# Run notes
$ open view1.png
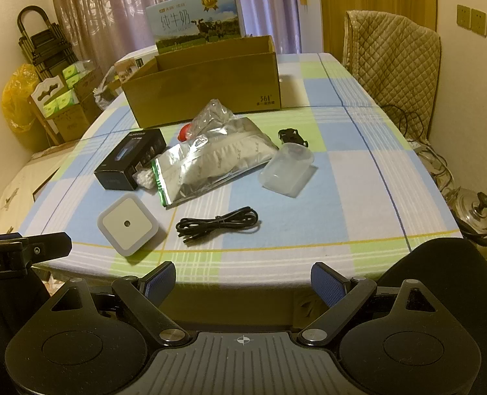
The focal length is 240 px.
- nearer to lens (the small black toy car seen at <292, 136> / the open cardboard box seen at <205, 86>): The small black toy car
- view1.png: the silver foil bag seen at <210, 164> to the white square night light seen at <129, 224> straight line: 14 centimetres
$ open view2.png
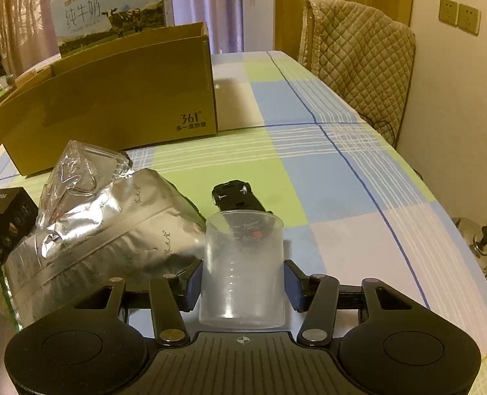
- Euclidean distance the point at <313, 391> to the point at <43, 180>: 39 centimetres
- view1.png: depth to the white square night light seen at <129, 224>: 28 centimetres
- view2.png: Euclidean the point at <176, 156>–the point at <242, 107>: 14 centimetres
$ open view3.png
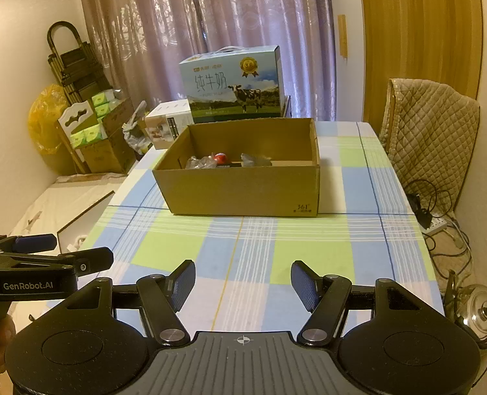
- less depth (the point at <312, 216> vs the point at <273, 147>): The point at <312, 216>
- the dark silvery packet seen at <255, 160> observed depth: 59 centimetres
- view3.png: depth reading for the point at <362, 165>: 59 centimetres
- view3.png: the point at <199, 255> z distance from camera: 46 centimetres
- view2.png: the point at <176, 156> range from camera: 28 centimetres
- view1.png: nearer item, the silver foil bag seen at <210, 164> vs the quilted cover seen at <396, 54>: The silver foil bag
